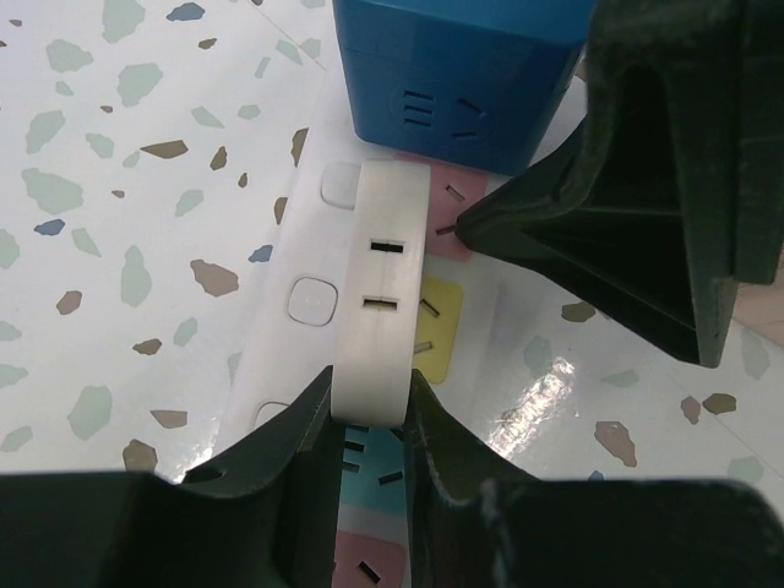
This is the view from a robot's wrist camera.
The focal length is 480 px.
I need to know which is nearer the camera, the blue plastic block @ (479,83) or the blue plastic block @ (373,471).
The blue plastic block @ (479,83) is in front.
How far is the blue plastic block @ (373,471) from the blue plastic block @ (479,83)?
About 11.7 centimetres, straight-line.
